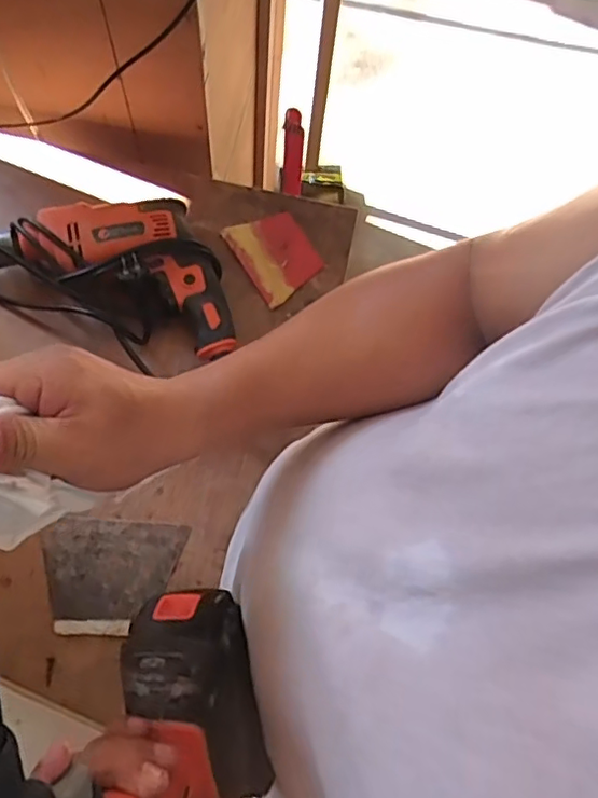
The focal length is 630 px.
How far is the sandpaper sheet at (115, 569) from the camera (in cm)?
58.3
